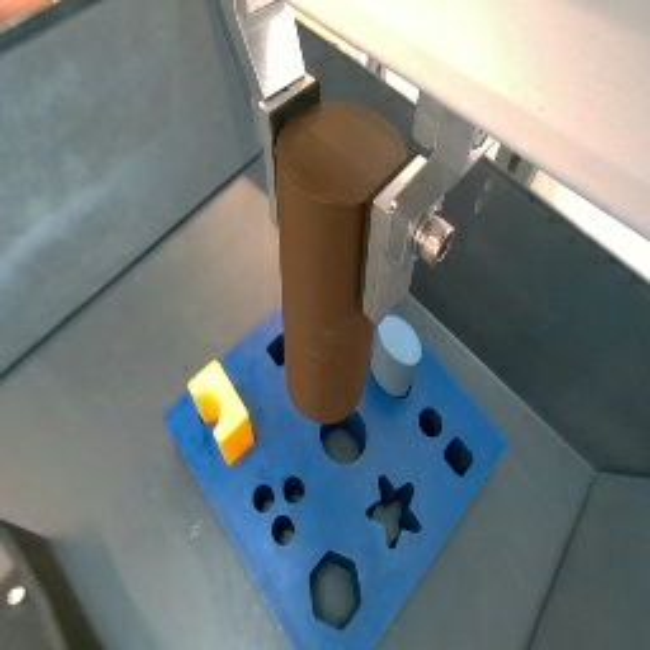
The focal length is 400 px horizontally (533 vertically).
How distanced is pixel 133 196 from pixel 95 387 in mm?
180

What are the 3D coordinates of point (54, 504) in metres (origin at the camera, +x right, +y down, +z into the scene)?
(-0.256, 0.131, 0.381)

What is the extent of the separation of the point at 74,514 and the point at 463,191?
44.9 centimetres

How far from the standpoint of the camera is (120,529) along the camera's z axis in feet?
1.226

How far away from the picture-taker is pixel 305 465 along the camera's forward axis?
35.2cm

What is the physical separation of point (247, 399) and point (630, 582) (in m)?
0.346

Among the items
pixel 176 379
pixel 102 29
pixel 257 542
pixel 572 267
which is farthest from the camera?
pixel 102 29

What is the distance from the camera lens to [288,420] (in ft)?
1.206

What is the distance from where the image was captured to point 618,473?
0.389 metres

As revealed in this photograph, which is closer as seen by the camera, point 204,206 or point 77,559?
point 77,559

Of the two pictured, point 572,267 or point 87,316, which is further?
point 87,316

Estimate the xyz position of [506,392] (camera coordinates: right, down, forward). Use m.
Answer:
(0.210, 0.056, 0.438)

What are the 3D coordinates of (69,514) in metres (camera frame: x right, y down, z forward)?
(-0.238, 0.137, 0.377)

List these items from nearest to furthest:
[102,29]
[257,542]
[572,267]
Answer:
[257,542]
[572,267]
[102,29]

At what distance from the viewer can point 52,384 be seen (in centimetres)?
42.9

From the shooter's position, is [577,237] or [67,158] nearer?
[577,237]

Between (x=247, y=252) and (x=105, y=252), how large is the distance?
0.169 meters

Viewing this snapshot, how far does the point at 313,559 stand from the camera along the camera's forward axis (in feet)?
1.054

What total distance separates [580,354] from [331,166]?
0.358m

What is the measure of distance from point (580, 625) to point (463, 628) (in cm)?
9.3

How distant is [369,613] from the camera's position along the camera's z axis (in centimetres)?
30.7

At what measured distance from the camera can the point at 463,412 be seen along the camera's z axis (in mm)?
375

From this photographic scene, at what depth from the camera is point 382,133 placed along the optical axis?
12.9 centimetres
